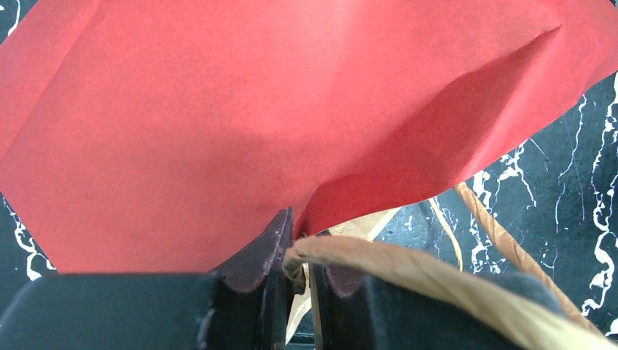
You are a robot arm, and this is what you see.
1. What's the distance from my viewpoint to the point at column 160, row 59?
8.2 in.
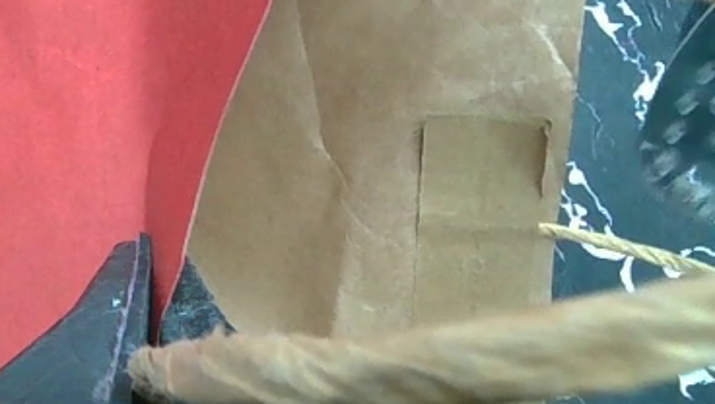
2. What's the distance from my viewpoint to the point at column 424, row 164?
11.6 in.
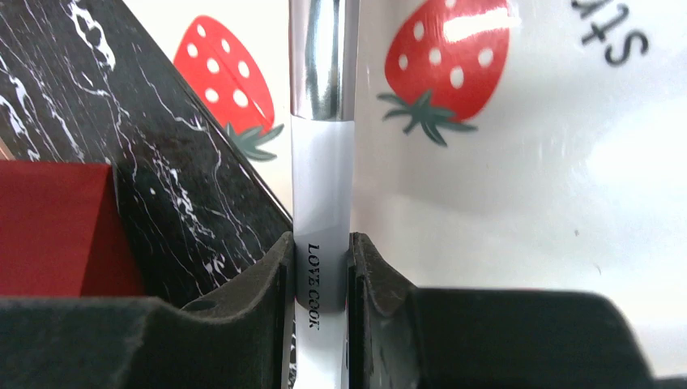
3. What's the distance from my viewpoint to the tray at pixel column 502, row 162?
5.7 in.
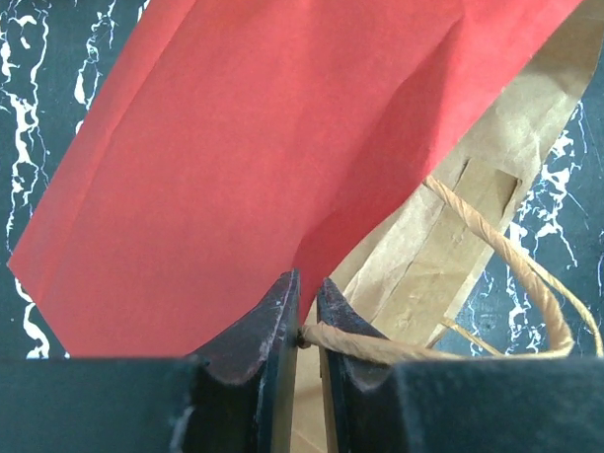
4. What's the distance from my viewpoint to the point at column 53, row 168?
15.9 in.
